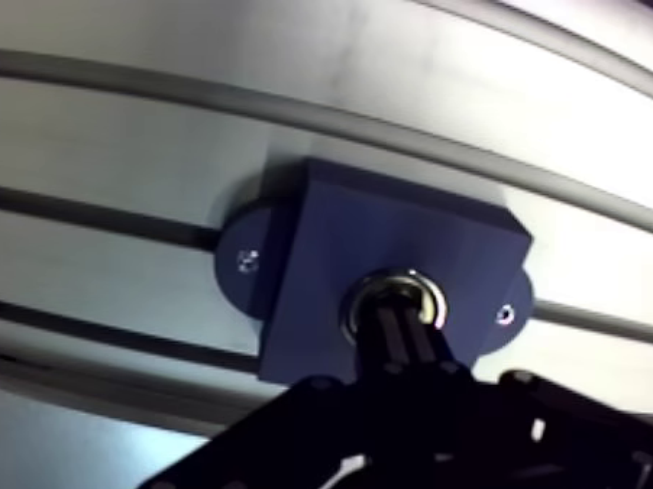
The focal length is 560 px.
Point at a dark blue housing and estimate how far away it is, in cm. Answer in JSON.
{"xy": [410, 232], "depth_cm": 16.6}
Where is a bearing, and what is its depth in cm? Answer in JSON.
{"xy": [374, 288], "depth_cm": 17.2}
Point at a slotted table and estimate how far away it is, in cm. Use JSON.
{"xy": [120, 161], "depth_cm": 17.7}
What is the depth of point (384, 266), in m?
0.171
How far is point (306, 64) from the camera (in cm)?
16.3
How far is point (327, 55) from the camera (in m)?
0.162
